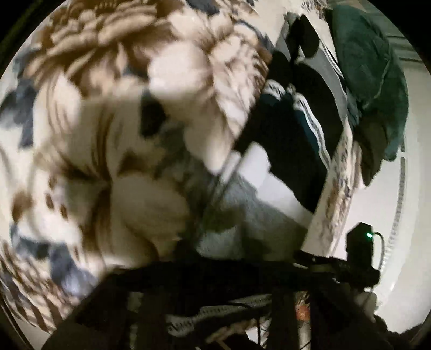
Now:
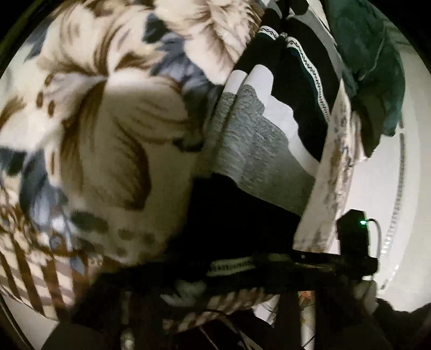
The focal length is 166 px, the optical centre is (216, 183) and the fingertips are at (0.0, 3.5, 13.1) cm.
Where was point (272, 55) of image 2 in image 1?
[273, 127]
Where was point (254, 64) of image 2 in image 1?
[250, 141]
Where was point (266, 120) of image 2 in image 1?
[258, 202]
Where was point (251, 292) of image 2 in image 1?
[243, 323]
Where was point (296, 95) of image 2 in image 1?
[296, 165]
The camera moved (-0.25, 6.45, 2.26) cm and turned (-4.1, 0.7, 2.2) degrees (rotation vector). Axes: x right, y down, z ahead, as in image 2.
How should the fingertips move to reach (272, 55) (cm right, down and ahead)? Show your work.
In image 1: (273, 127)
Lens distortion: too large to triangulate
Estimated depth ≈ 13.9 cm
Right of the camera ≈ 6.4 cm
Down from the camera ≈ -14.6 cm
From the fingertips = (right, down, depth) - fingertips = (6.4, -14.6, 13.9) - (0.0, 3.5, 13.1) = (6.4, -18.1, 0.8) cm
Between the fingers? no
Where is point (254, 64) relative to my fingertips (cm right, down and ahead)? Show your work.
In image 1: (250, 141)
Lens distortion: too large to triangulate
Estimated depth ≈ 12.8 cm
Right of the camera ≈ 3.7 cm
Down from the camera ≈ -11.6 cm
From the fingertips = (right, down, depth) - fingertips = (3.7, -11.6, 12.8) - (0.0, 3.5, 13.1) = (3.7, -15.1, -0.3) cm
Between the fingers? no
